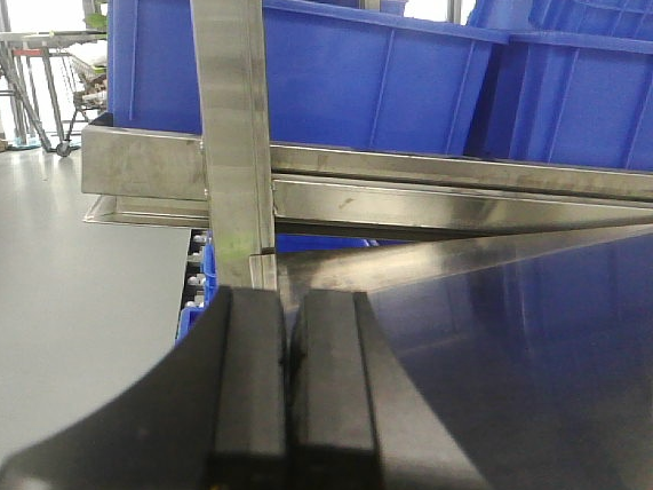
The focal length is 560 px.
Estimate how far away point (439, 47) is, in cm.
65.1
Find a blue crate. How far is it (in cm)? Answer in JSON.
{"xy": [570, 97], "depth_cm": 64.3}
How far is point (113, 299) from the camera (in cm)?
201.7
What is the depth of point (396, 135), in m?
0.674
